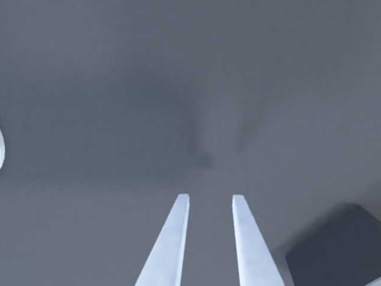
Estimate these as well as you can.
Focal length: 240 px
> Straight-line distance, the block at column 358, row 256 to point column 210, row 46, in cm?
15.3
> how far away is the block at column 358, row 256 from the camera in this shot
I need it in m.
0.143
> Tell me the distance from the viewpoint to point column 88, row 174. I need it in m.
0.161
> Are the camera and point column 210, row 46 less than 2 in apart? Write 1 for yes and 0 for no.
0
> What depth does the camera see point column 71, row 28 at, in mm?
121
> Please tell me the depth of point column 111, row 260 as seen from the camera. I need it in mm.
200
